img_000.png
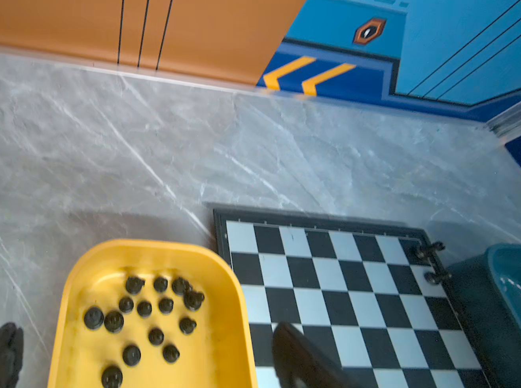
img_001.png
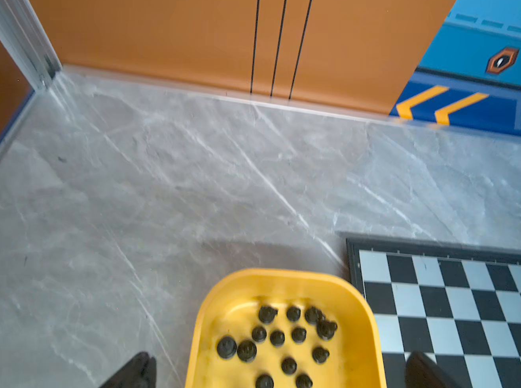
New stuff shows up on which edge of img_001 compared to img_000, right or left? left
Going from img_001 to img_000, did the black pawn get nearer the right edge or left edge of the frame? left edge
